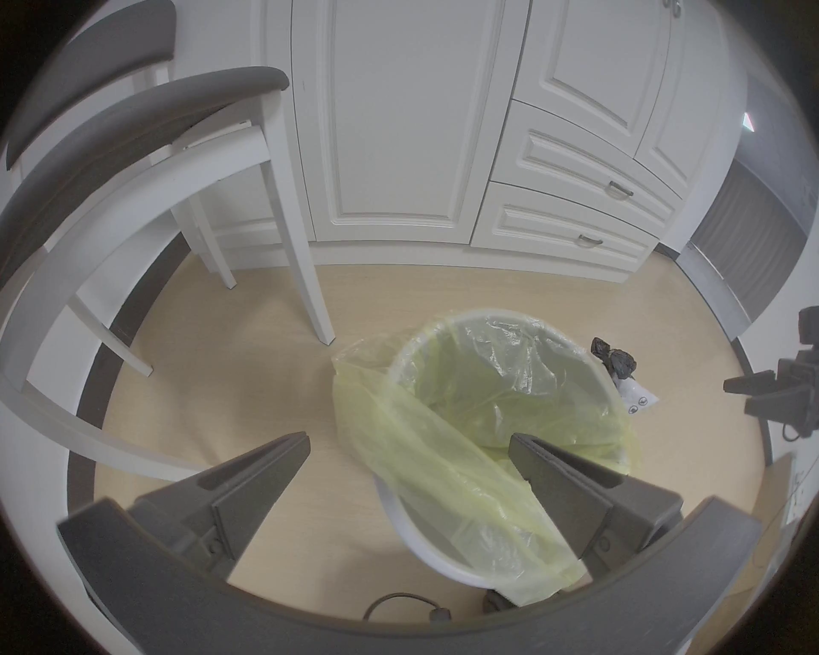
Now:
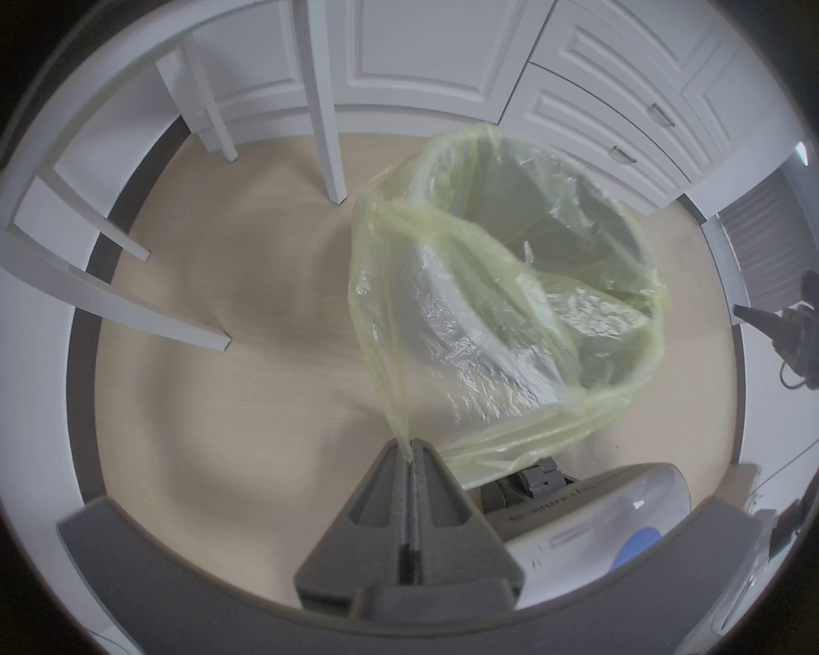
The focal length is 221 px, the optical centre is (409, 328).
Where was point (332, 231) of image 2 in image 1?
[322, 373]
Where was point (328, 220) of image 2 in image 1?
[318, 361]
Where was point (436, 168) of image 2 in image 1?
[394, 401]
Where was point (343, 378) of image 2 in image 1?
[339, 520]
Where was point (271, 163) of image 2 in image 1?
[266, 296]
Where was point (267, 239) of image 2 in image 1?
[262, 379]
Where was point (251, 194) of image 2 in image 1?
[247, 327]
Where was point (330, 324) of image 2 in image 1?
[324, 469]
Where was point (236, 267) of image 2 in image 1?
[233, 403]
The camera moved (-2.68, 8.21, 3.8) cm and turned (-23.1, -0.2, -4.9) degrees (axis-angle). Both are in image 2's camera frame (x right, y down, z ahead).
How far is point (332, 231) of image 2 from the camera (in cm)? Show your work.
In image 1: (322, 373)
Lens distortion: too large to triangulate
Estimated depth ≈ 36.7 cm
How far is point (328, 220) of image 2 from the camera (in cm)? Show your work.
In image 1: (318, 361)
Lens distortion: too large to triangulate
Estimated depth ≈ 37.2 cm
